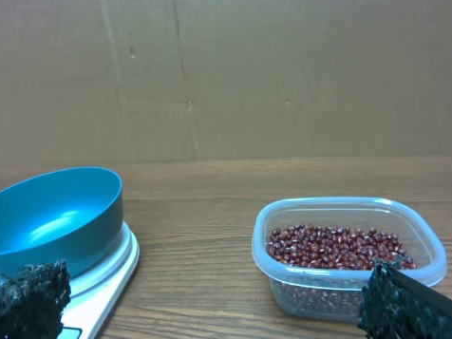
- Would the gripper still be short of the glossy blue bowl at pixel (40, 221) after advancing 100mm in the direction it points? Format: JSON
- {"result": true}
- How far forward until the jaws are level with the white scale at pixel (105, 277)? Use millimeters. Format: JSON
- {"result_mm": 175}
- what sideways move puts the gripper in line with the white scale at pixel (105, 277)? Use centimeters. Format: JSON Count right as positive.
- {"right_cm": -12.3}
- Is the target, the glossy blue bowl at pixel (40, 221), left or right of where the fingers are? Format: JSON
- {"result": "left"}
